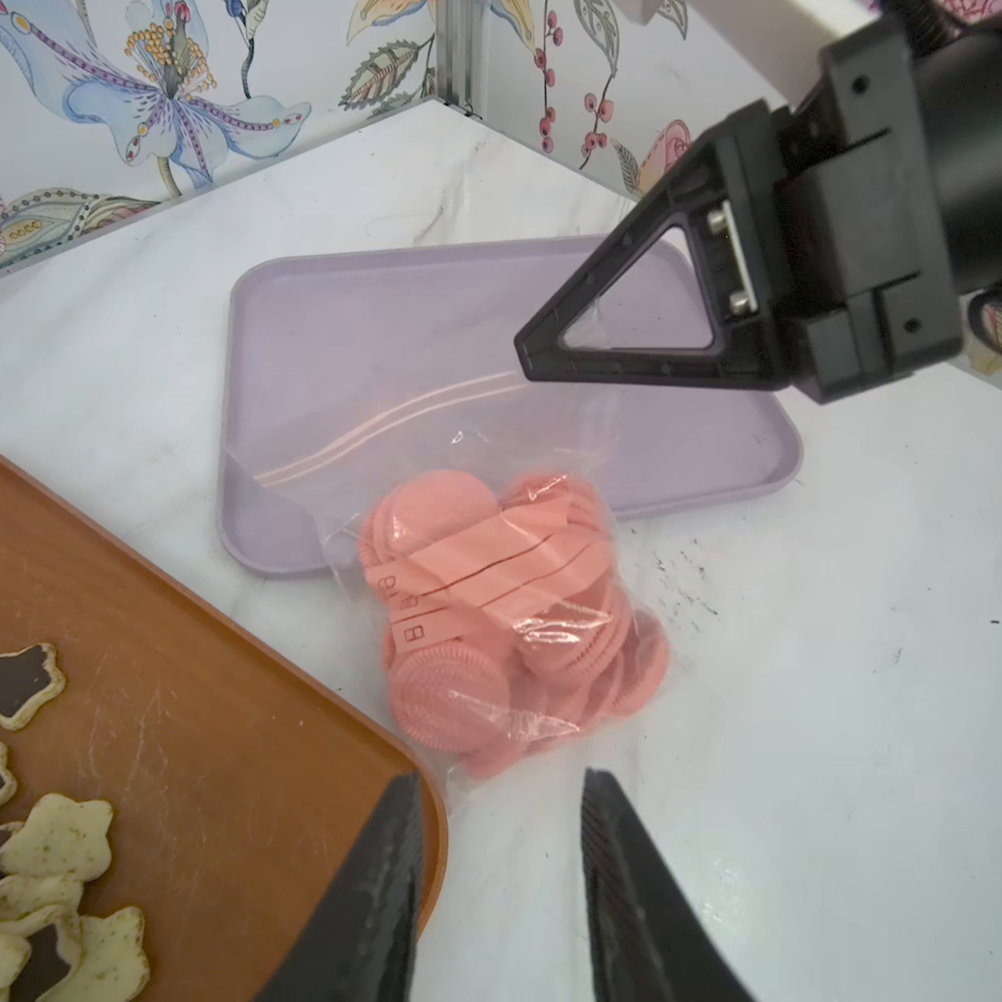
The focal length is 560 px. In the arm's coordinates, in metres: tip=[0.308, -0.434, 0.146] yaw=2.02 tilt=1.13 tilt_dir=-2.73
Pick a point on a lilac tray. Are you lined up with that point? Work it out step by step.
Lilac tray: at (321, 315)
Where the gripper would land if lowered straight down: (474, 883)
Offset right in the image ≈ -0.106 m
Offset up in the image ≈ 0.278 m
Image right, in the arm's axes = (cos(yaw), sin(yaw)) = (cos(2.02), sin(2.02)) = (-0.434, 0.901)
Image up, in the arm's axes = (-sin(yaw), cos(yaw)) = (-0.901, -0.434)
Move = offset right * image right + offset up * image up = -0.106 * (-0.434, 0.901) + 0.278 * (-0.901, -0.434) = (-0.204, -0.216) m
New position = tip + move = (0.308, -0.434) + (-0.204, -0.216) = (0.104, -0.650) m
Length of the move = sqrt((-0.204)^2 + (-0.216)^2) = 0.297 m
Lined up (within 0.02 m)? 0.297 >= 0.02, so no
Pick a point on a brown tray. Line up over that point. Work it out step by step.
Brown tray: at (238, 766)
Where the gripper would land if lowered straight down: (474, 883)
Offset right in the image ≈ -0.090 m
Offset up in the image ≈ 0.034 m
Image right, in the arm's axes = (cos(yaw), sin(yaw)) = (cos(2.02), sin(2.02)) = (-0.434, 0.901)
Image up, in the arm's axes = (-sin(yaw), cos(yaw)) = (-0.901, -0.434)
Move = offset right * image right + offset up * image up = -0.090 * (-0.434, 0.901) + 0.034 * (-0.901, -0.434) = (0.008, -0.096) m
New position = tip + move = (0.308, -0.434) + (0.008, -0.096) = (0.316, -0.530) m
Length of the move = sqrt(0.008^2 + (-0.096)^2) = 0.096 m
Lined up to begin with (within 0.02 m)? 0.096 >= 0.02, so no
